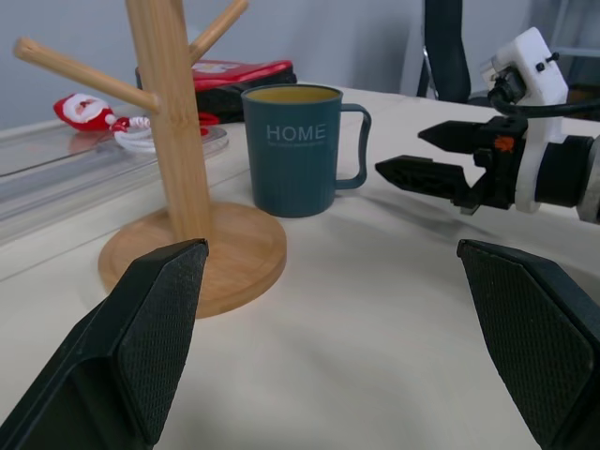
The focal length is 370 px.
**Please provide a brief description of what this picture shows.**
The picture shows a wooden stand with angled pegs and a dark teal mug on a white table, with a robotic gripper at the right and the dark jaws of the camera's own gripper in the foreground.

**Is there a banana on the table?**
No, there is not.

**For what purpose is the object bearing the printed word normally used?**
It is normally used for drinking beverages such as coffee or tea.

**The point at <228, 284> — depth?**
22 cm.

